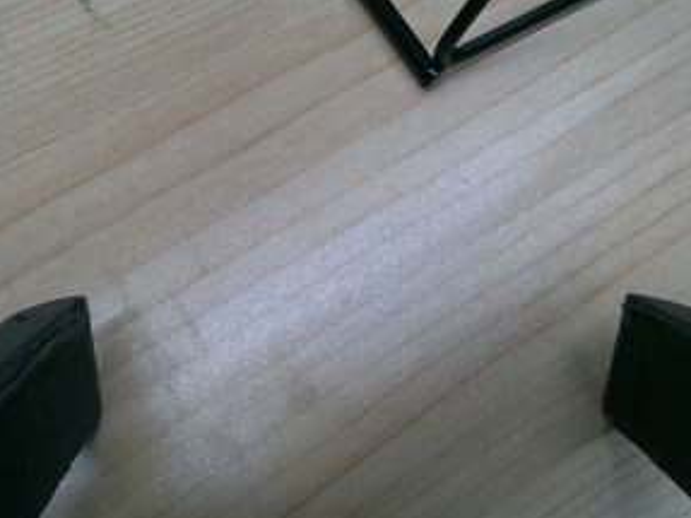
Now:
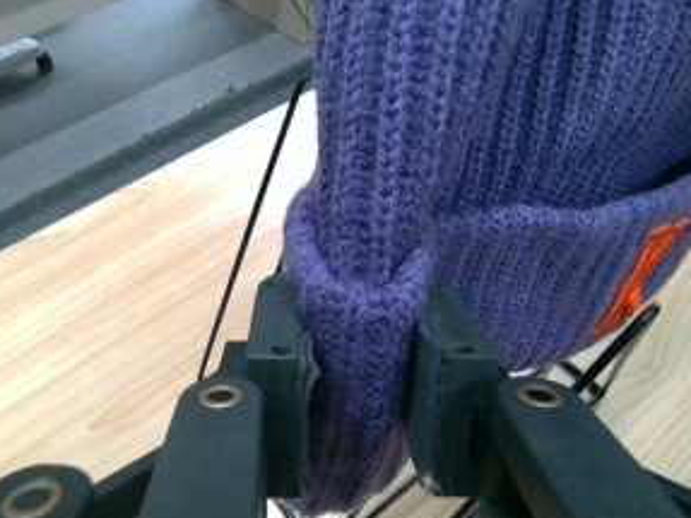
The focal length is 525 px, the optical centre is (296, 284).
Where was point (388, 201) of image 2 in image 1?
out of view
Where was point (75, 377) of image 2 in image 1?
out of view
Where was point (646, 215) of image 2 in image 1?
out of view
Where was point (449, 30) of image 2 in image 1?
moved
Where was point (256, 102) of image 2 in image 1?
out of view
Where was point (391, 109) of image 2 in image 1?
moved
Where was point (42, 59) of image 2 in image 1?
out of view
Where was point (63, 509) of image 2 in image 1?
on the gripper
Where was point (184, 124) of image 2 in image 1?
out of view
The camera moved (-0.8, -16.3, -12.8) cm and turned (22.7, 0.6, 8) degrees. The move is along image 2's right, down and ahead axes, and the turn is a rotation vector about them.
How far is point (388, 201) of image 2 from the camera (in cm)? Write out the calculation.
In image 1: out of view, so can't triangulate
Depth by eye ~ 7.7 cm
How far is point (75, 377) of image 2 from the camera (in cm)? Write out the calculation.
In image 1: out of view, so can't triangulate
Depth by eye ~ 34.0 cm
